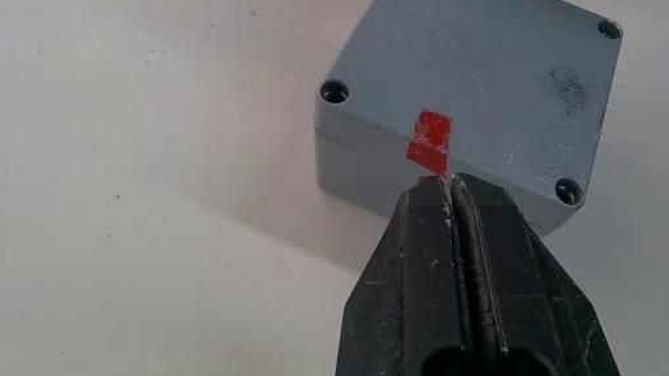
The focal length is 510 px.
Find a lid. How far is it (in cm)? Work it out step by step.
Location: (477, 82)
Endpoints: (353, 31), (599, 129)
Size in pixels = √((599 − 353)² + (129 − 31)²) = 265 px
Actual size ≈ 7.6 cm
Distance = focal length × actual size ÷ size in pixels = 510 × 7.6 ÷ 265 = 14.6 cm
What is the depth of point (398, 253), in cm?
7.2
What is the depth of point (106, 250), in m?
0.16
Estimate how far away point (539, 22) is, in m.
0.16
